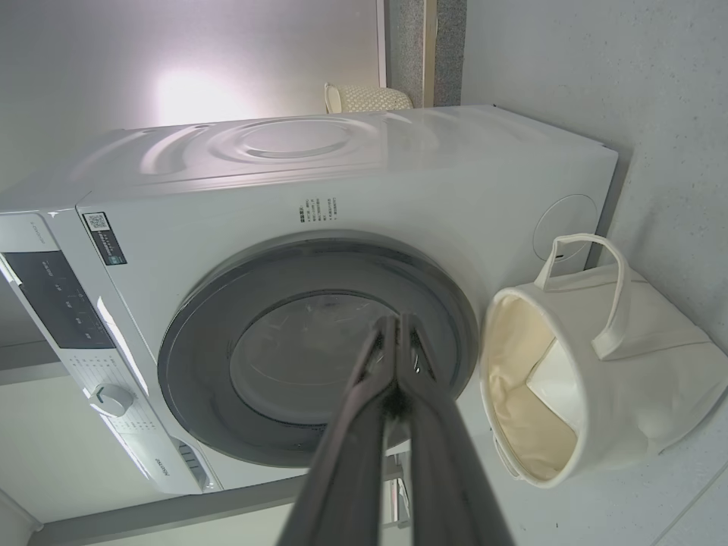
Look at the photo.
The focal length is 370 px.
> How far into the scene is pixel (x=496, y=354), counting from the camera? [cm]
63.0 centimetres
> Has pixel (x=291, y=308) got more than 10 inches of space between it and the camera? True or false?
true
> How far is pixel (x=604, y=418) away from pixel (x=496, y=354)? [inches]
10.3 inches
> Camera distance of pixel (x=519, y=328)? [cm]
59.5 centimetres
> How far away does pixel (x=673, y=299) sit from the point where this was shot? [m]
0.478 metres
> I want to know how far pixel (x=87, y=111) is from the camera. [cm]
116.7 centimetres
